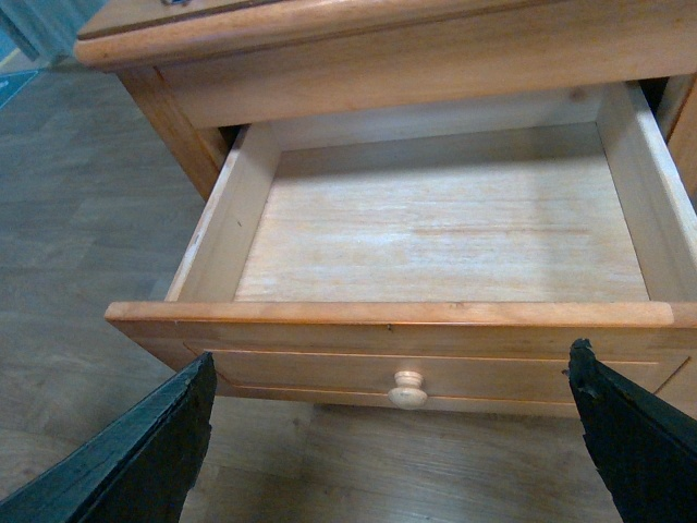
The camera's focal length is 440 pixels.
direct distance the surface at (x=566, y=153)–the surface at (x=265, y=387) (metres) ... 0.340
more remote of the surface at (x=554, y=262) and the surface at (x=640, y=399) ... surface at (x=554, y=262)
straight-line distance the surface at (x=596, y=19) to the surface at (x=261, y=507) (metres) ... 0.629
the surface at (x=261, y=507) camera depth (metres) ... 0.577
the surface at (x=101, y=265)–the surface at (x=554, y=262) distance (metres) ... 0.951
the surface at (x=596, y=19) depth (from camera) (metres) ... 0.260
the surface at (x=265, y=387) depth estimate (metres) ... 0.333
